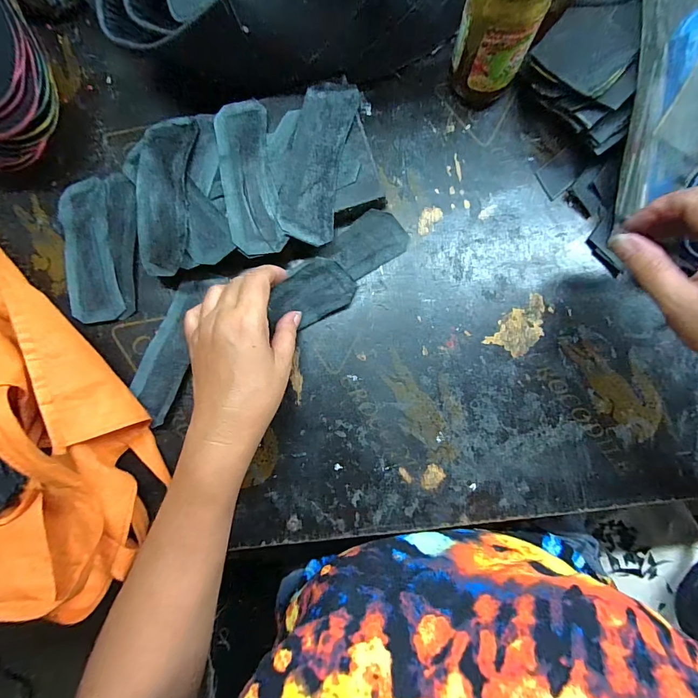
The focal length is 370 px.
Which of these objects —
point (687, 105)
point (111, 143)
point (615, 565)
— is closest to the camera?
point (687, 105)

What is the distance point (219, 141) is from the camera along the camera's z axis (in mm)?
344

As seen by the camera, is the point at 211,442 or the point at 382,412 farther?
the point at 382,412

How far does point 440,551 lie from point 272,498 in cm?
14.8

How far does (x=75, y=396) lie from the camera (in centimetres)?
29.1

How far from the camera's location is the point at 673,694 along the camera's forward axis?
16.4cm

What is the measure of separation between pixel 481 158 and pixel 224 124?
0.800 feet

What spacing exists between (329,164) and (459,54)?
145 mm

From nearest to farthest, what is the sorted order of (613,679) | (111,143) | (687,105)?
(613,679) → (687,105) → (111,143)

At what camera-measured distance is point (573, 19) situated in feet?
1.070

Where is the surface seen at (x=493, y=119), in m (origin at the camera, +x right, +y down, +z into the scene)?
(0.140, -0.222, 0.361)

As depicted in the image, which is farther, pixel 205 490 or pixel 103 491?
pixel 103 491

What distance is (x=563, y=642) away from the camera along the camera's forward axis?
18.8 centimetres

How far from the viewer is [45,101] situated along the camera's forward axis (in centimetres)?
33.1

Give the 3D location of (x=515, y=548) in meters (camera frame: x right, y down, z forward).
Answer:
(0.134, 0.160, 0.300)

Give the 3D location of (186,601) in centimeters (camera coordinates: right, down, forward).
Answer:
(-11.1, 17.3, 25.6)

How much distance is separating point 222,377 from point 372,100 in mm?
307

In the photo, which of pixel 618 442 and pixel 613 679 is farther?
pixel 618 442

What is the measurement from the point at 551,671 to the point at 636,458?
21.5 centimetres

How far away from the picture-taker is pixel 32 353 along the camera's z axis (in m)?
0.280

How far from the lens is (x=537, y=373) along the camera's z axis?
33.3cm

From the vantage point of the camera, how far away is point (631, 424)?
0.324m

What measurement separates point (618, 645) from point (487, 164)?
0.366m
